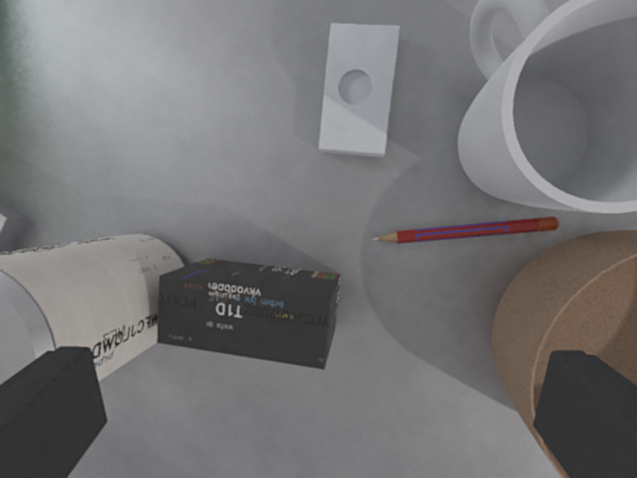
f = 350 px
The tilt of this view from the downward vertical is 11 degrees.
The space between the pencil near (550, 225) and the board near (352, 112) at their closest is 0.045 m.
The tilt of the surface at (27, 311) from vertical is 45 degrees.
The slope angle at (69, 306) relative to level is 90 degrees.
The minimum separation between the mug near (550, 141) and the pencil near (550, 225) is 0.010 m.
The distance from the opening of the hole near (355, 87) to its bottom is 0.004 m.
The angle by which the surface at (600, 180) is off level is 87 degrees.
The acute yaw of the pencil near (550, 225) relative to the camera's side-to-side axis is 6 degrees.
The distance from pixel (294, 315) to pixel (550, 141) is 0.166 m.
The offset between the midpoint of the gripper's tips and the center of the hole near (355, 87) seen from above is 0.108 m.
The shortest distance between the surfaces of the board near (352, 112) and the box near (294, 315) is 0.074 m.
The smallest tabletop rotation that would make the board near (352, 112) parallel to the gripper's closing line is 85 degrees.
